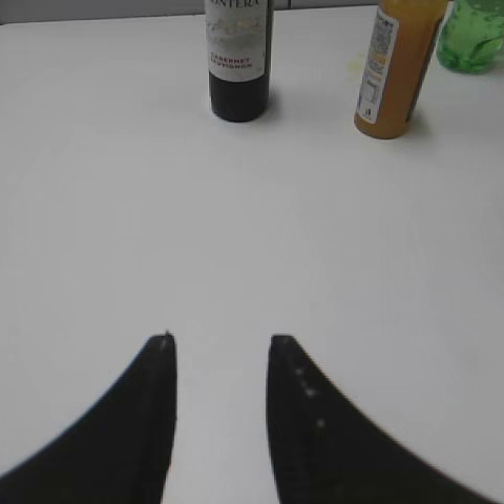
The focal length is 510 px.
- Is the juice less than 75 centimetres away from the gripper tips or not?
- yes
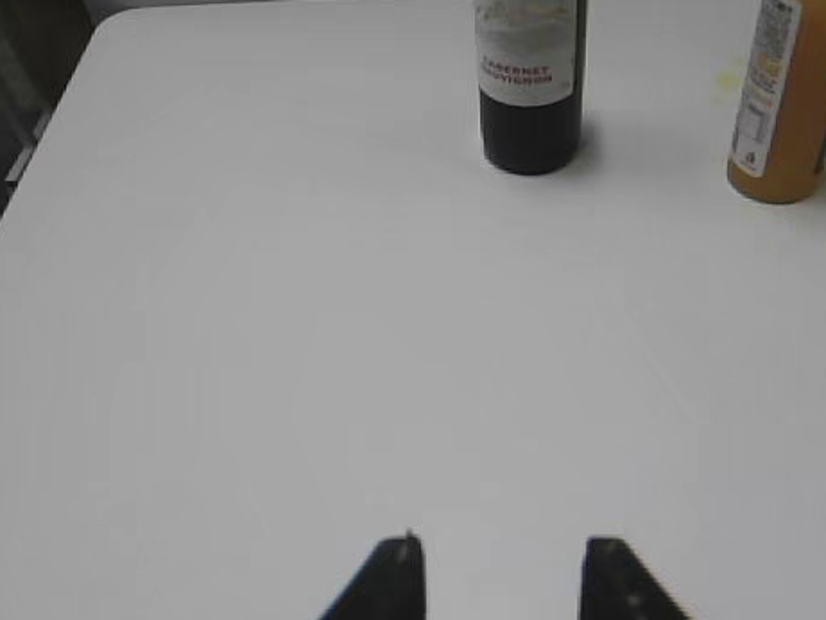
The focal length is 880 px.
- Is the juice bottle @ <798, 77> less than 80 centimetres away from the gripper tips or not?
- yes
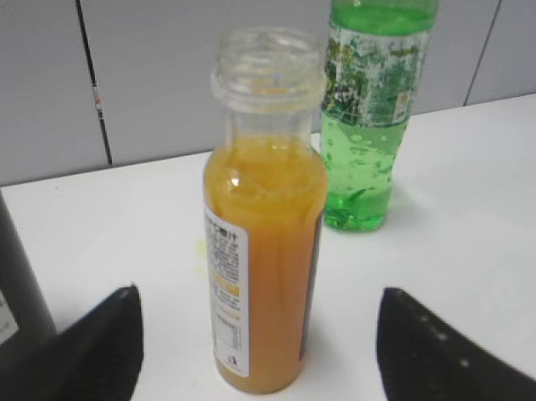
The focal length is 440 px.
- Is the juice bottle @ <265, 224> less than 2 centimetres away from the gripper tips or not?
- no
